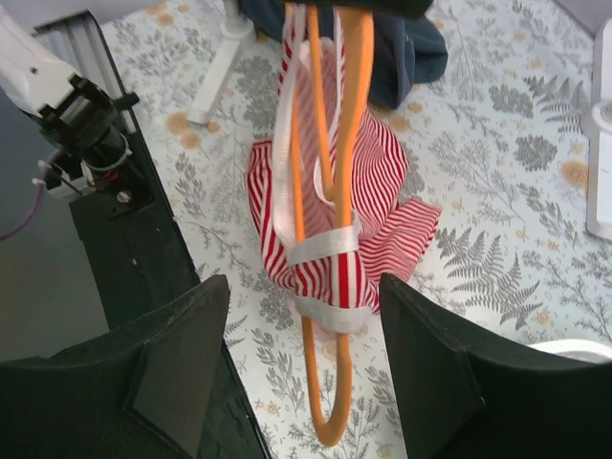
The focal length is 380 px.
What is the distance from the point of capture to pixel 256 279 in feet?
1.58

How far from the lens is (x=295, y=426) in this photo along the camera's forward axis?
1.382 feet

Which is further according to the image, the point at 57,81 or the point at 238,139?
the point at 238,139

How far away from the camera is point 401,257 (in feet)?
1.48

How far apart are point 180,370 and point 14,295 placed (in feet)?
1.73

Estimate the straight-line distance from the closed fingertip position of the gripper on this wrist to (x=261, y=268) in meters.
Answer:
0.34

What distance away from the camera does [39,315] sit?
0.48 metres

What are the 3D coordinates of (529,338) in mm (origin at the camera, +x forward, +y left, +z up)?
(443, -265, -124)

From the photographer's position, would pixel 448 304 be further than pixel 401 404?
Yes

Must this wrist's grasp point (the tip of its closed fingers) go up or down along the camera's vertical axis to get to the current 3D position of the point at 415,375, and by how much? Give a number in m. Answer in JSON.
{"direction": "down", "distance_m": 0.019}

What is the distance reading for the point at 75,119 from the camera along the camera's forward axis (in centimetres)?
41.9

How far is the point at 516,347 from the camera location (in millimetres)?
79

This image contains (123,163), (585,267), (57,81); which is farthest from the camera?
(123,163)

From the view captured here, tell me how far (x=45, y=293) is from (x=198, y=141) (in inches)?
11.41

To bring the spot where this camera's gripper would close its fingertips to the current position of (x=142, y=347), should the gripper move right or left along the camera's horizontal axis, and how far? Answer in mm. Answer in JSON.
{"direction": "left", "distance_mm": 32}

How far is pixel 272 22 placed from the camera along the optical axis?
1.864 feet

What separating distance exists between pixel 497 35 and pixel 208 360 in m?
0.69

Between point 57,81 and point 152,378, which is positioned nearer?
point 152,378

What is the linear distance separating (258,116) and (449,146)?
0.933 feet

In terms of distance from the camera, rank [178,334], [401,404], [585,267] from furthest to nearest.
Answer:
[585,267], [401,404], [178,334]

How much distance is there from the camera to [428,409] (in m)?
0.09

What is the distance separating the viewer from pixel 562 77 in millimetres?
570

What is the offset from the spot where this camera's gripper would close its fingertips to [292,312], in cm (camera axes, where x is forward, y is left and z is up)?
(31.6, 1.6, -7.8)

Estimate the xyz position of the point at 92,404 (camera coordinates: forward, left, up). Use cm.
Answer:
(5.7, 3.3, -2.6)

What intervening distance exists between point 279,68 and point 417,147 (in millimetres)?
253

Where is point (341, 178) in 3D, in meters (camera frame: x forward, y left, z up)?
(0.182, -0.017, 0.027)

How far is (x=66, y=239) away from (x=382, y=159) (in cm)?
43.8
